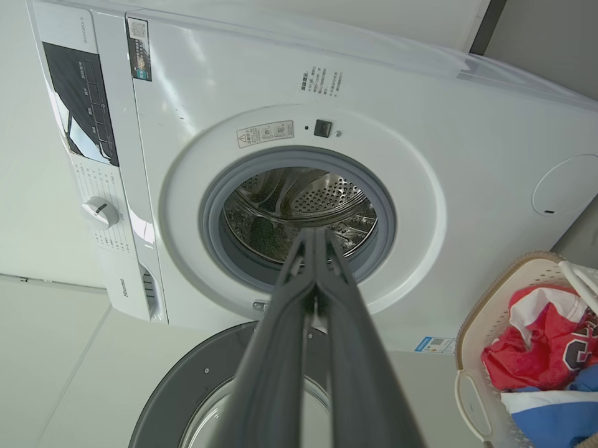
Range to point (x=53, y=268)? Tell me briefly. From the viewpoint of this photo, point (x=53, y=268) is 53.5 inches away.
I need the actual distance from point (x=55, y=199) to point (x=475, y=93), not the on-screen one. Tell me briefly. In the real scene, point (x=55, y=199) and point (x=475, y=93) are separated by 53.6 inches, point to point.
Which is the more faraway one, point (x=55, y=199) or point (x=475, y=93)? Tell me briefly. Between point (x=475, y=93) and point (x=55, y=199), the one that lies farther from the camera is point (x=55, y=199).
